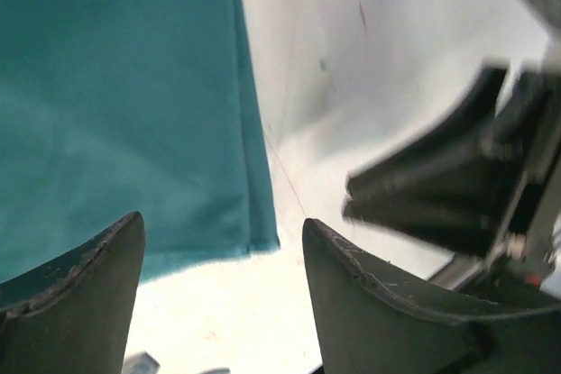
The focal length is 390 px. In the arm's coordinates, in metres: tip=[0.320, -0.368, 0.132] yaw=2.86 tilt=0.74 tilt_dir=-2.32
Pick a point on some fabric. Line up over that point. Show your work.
Fabric: pixel (50, 105)
Where the gripper would land: (154, 168)
Gap right in the image ≈ -0.060 m
Gap up in the image ≈ 0.042 m
Image right, in the arm's axes = (cos(yaw), sin(yaw)) = (cos(2.86), sin(2.86)) = (-0.961, 0.278)
Image up, in the arm's axes = (-sin(yaw), cos(yaw)) = (-0.278, -0.961)
Move = gap right × image right + gap up × image up = -0.060 × (-0.961, 0.278) + 0.042 × (-0.278, -0.961) = (0.046, -0.057) m
Goal = tip + move = (0.320, -0.368) + (0.046, -0.057) = (0.366, -0.425) m
Length of the move = √(0.046² + (-0.057)²) = 0.073 m
Lined up before the move (within 0.02 m)? 0.073 ≥ 0.02, so no
